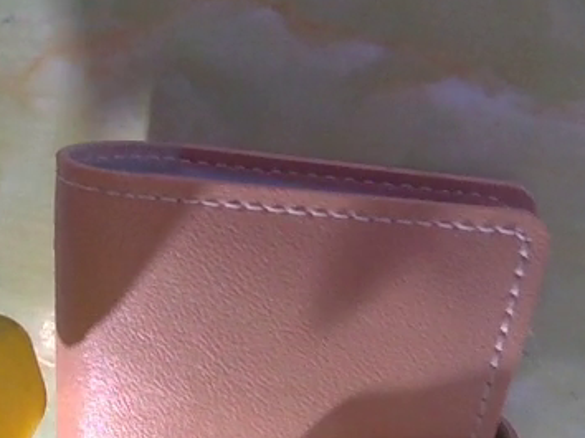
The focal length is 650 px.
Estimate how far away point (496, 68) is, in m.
0.10
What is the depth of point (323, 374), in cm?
9.8
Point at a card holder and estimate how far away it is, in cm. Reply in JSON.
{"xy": [293, 333], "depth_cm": 9.6}
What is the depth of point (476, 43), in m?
0.10
